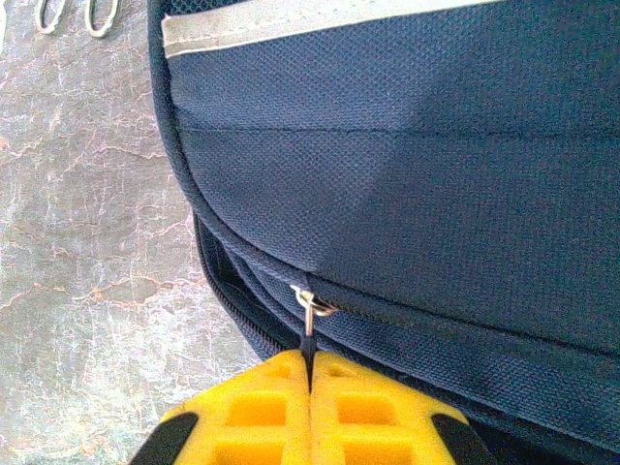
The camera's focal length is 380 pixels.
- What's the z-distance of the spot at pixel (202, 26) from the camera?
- Depth: 0.099 meters.
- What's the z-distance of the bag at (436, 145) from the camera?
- Depth: 0.091 meters.
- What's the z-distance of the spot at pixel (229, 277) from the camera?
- Depth: 0.144 meters.
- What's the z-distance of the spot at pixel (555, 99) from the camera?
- Depth: 0.081 meters.
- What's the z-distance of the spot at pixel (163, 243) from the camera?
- Depth: 0.230 meters.
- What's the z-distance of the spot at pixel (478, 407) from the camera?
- Depth: 0.097 meters.
